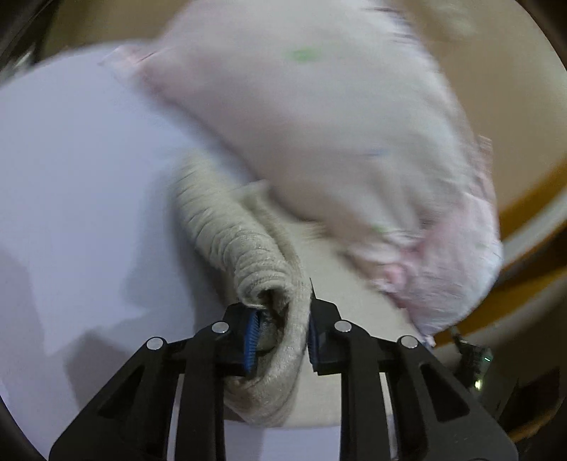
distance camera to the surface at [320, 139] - 20 centimetres
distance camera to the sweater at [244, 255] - 10 centimetres
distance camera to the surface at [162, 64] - 16 centimetres
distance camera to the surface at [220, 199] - 13 centimetres
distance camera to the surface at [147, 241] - 13 centimetres
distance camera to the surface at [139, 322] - 10 centimetres
